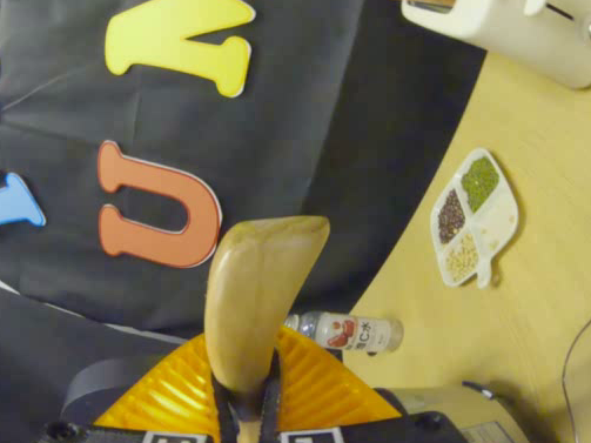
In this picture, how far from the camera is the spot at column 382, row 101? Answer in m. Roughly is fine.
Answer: 0.59 meters.
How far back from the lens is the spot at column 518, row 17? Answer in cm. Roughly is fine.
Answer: 22 centimeters.
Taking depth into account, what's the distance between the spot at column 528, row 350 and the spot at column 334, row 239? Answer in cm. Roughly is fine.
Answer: 48 centimeters.
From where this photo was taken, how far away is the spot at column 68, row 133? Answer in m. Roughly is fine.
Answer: 0.65 meters.
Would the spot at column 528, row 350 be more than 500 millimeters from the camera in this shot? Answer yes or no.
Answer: No.
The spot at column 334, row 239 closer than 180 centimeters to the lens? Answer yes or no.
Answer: Yes.
